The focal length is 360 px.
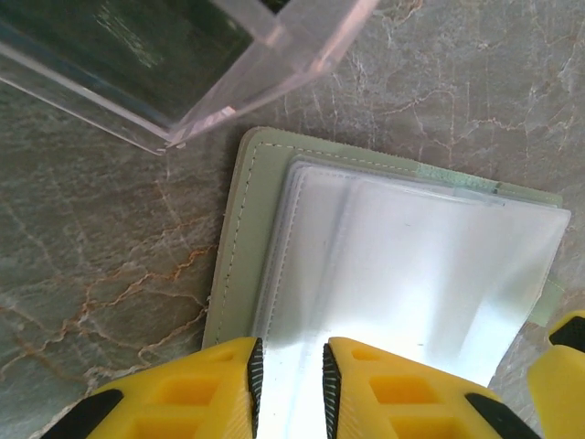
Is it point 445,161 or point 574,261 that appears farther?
point 574,261

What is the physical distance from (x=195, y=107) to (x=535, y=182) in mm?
148

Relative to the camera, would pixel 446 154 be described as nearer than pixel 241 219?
No

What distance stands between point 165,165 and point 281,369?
0.213 feet

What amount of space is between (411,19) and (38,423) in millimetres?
137

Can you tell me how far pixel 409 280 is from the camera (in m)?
0.118

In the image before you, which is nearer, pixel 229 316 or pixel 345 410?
pixel 345 410

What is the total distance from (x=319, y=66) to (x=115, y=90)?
4.7 cm

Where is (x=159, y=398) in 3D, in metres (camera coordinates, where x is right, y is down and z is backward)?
(-0.024, 0.033, -0.066)

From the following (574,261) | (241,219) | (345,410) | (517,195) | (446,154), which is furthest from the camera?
(574,261)

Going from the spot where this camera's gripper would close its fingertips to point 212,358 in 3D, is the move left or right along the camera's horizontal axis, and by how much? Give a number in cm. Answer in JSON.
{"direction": "left", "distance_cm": 1.7}

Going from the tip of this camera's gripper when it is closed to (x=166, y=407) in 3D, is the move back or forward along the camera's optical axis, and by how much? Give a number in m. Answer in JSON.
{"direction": "back", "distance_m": 0.035}

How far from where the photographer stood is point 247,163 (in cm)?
8.4

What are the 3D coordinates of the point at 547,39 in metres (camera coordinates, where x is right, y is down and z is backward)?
(0.092, -0.064, -0.126)

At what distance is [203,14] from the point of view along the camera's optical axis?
7.1 cm

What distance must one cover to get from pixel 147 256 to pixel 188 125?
0.031 m

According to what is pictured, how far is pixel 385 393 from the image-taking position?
7.1 centimetres

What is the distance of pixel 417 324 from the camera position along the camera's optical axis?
0.129m

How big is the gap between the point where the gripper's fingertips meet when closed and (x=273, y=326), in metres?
0.009

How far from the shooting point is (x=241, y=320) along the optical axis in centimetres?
9.6

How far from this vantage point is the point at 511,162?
14.0 cm

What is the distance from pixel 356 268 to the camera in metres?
0.104

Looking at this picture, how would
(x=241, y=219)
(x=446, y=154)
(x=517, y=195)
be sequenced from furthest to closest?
(x=517, y=195) > (x=446, y=154) > (x=241, y=219)

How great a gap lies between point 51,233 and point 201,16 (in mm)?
53

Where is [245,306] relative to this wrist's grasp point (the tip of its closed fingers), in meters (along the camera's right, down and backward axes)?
(-0.013, -0.012, -0.002)

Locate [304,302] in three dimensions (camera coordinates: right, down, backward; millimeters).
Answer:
(5, 23, -100)

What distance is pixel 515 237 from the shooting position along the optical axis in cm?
14.4
